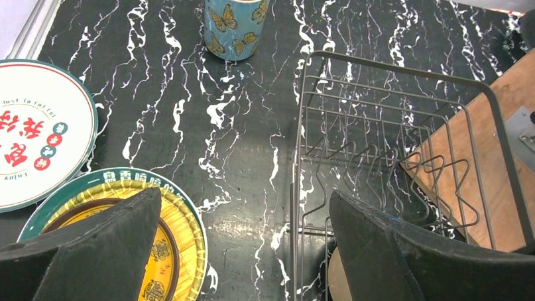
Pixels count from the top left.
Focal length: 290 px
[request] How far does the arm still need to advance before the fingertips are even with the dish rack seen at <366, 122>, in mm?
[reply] 252
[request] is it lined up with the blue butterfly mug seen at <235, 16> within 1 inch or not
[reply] no
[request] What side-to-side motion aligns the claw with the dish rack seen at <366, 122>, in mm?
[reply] 187 right
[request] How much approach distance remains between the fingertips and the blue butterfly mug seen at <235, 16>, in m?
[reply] 0.29
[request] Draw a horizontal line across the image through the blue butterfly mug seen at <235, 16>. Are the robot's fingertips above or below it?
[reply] below
